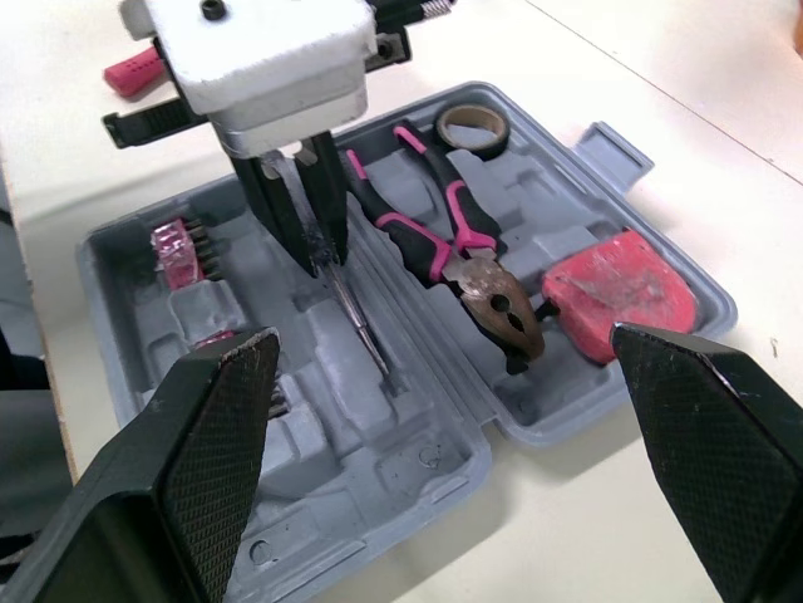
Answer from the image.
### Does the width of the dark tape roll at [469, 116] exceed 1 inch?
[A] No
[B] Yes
[B] Yes

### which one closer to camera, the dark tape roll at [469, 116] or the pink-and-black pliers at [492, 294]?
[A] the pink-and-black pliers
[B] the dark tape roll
[A] the pink-and-black pliers

